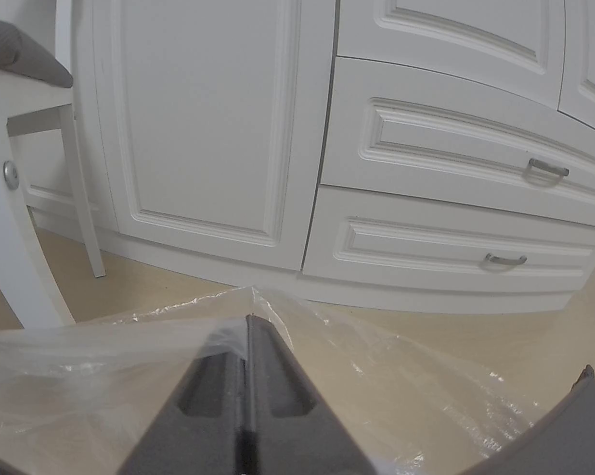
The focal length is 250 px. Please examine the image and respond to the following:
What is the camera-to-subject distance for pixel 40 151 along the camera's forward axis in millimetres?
362

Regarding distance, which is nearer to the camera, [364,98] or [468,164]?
[364,98]

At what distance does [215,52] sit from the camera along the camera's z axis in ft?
0.898

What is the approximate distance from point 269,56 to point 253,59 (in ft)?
0.074

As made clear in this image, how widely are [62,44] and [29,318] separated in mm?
412

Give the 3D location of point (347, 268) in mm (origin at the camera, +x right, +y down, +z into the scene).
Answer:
(91, 58, 468)

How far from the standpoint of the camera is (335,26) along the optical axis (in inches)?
10.08

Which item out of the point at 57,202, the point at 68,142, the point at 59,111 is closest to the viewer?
the point at 59,111

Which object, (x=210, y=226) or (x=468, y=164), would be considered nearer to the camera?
(x=468, y=164)

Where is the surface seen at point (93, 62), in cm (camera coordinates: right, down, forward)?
(-33.9, -29.2, 26.4)

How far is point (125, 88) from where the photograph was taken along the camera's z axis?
11.69 inches

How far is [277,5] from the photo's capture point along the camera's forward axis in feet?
0.785

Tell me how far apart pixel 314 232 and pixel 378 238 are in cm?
10.9

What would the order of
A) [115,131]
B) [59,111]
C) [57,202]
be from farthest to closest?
1. [57,202]
2. [115,131]
3. [59,111]

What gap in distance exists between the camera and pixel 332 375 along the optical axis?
1.282ft

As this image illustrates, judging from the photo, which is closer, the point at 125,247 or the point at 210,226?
the point at 210,226

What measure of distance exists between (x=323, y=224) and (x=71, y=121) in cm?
45.9

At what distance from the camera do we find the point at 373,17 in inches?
9.74

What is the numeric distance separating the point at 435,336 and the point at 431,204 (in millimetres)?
283

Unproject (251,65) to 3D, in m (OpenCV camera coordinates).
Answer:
(-0.054, -0.232, 0.285)

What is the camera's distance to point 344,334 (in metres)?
0.466

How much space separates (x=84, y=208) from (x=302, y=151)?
1.359ft

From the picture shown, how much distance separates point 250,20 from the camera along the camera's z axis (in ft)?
0.822
